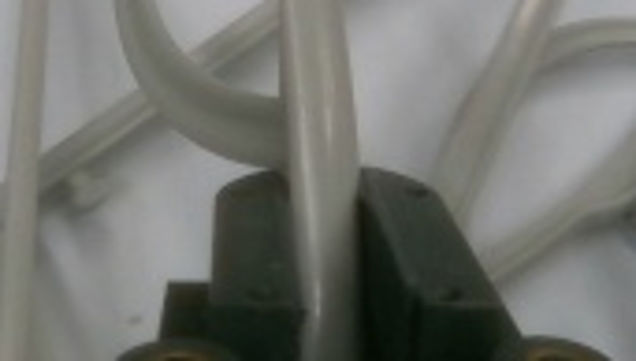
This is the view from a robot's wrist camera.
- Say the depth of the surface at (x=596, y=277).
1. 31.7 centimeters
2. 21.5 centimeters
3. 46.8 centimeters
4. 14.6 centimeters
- 2
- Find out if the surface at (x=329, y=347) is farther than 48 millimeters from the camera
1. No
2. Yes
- 2
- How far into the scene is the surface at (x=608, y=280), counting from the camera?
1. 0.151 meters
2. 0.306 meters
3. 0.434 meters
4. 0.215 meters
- 4
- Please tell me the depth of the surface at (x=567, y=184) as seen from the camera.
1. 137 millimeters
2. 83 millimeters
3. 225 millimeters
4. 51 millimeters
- 3
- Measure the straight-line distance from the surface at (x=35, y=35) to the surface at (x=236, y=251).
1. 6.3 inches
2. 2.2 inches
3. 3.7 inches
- 1
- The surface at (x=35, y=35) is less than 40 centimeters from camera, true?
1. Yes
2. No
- 1
